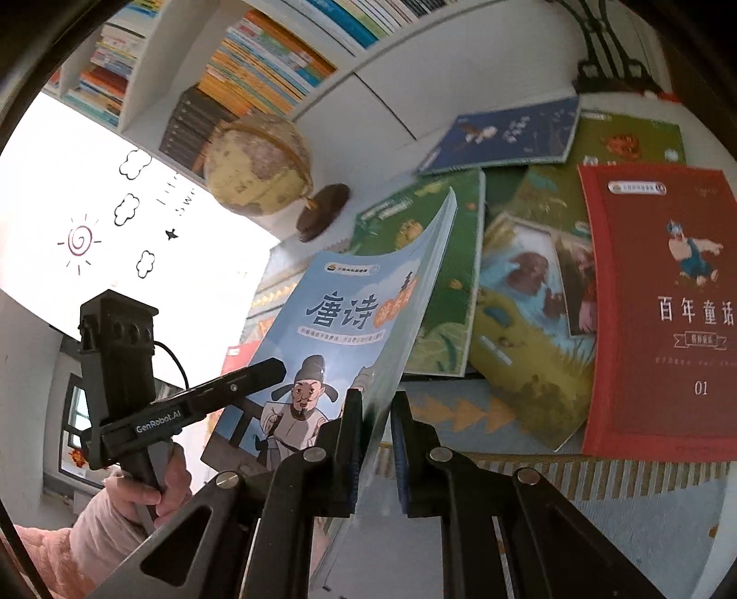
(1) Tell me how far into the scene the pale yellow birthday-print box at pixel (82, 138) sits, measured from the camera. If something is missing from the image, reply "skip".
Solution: skip
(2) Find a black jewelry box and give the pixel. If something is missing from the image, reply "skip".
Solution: skip
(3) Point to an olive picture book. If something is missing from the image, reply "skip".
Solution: (521, 323)
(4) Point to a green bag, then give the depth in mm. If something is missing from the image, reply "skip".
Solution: skip
